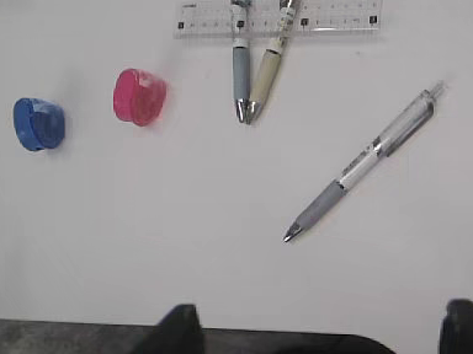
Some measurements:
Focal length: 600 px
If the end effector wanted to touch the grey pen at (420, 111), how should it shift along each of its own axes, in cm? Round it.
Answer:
7 cm right, 4 cm down, 28 cm forward.
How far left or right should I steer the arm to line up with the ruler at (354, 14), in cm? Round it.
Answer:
3 cm right.
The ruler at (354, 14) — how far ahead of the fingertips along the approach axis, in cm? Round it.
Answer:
33 cm.
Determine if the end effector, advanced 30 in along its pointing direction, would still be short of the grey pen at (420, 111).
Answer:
No.
